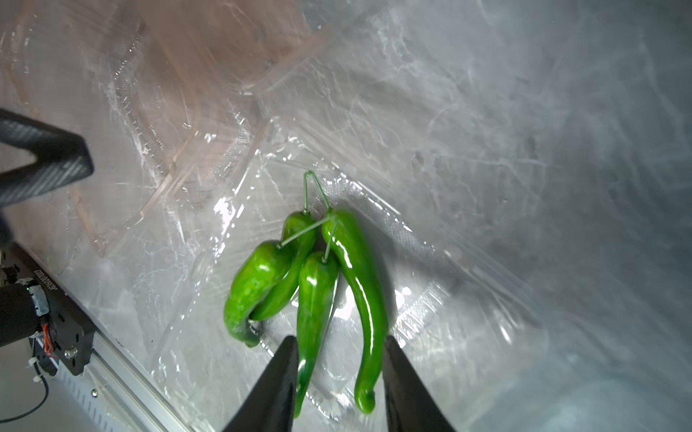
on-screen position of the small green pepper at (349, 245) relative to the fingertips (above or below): Above.
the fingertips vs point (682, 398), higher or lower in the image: Higher.
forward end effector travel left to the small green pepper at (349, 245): 5 cm.
